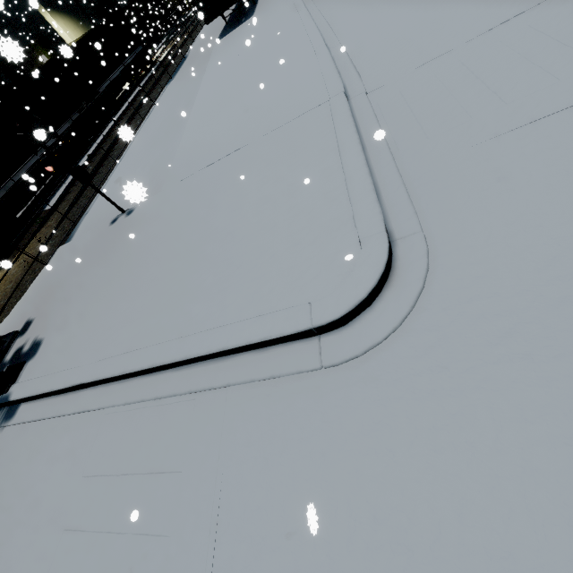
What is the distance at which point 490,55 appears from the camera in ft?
16.0

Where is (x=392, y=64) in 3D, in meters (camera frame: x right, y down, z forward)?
(2.32, -4.84, 6.26)

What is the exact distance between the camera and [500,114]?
4047mm

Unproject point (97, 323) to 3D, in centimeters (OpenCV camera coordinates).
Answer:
(-376, 74, 570)

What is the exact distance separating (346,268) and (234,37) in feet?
60.6

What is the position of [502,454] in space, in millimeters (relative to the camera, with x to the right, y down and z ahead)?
(1654, 1284, 2191)

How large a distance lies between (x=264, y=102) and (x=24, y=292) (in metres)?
9.24

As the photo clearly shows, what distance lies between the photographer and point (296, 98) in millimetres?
7047

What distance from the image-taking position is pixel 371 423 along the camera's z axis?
8.91 ft

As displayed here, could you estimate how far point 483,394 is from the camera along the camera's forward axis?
2.44m

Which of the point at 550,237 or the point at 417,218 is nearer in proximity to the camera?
the point at 550,237

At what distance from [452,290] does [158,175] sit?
33.9 ft

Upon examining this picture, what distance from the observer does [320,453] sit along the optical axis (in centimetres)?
279

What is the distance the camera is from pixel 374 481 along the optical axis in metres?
2.47

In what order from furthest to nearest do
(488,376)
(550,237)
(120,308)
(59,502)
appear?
(120,308) → (59,502) → (550,237) → (488,376)

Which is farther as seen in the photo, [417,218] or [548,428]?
[417,218]

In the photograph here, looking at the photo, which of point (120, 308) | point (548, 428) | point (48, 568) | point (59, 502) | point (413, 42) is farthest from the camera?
point (413, 42)

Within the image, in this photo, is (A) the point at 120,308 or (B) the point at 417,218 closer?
(B) the point at 417,218

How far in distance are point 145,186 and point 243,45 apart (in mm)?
8994

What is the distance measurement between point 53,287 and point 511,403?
33.0ft

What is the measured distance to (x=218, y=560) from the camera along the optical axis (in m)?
2.71

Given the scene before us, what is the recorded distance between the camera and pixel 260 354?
144 inches

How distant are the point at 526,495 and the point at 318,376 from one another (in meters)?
1.85
